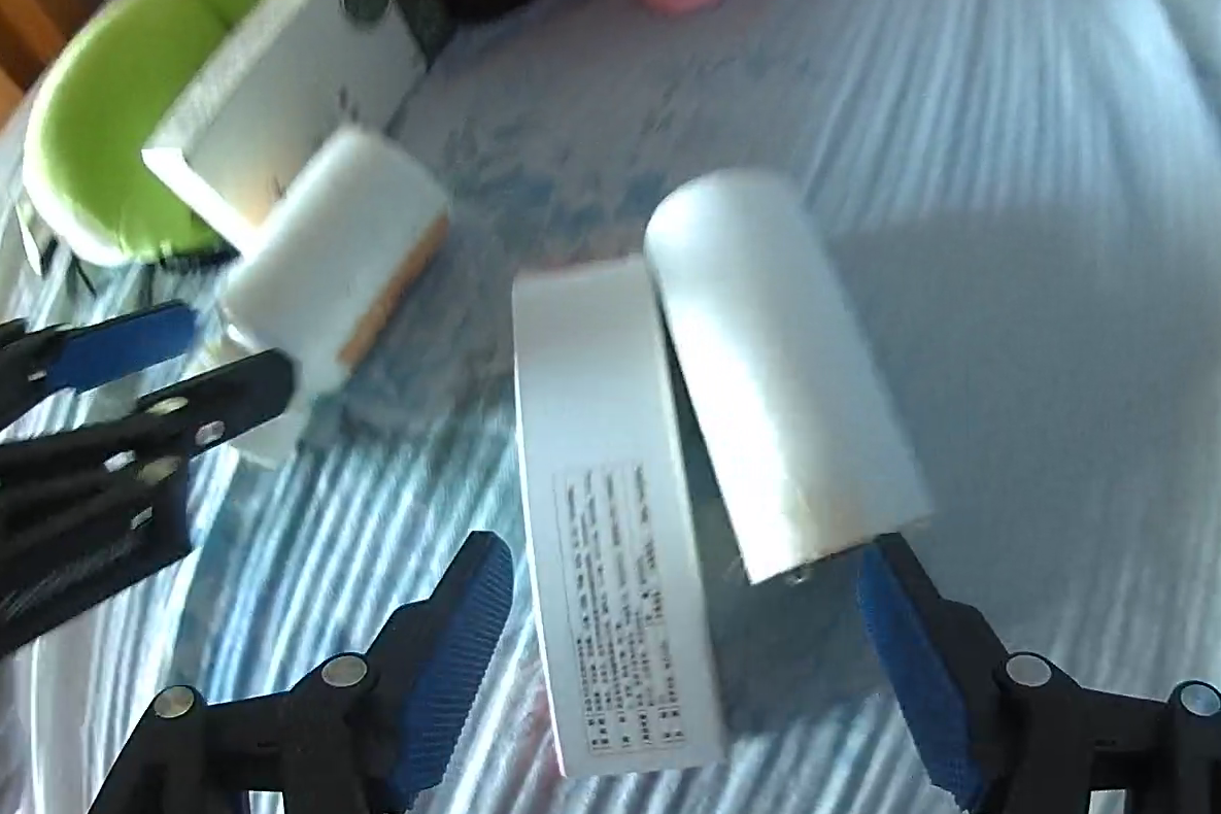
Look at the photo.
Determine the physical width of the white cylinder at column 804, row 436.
4.7 centimeters
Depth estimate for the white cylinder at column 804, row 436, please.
14.4 centimeters
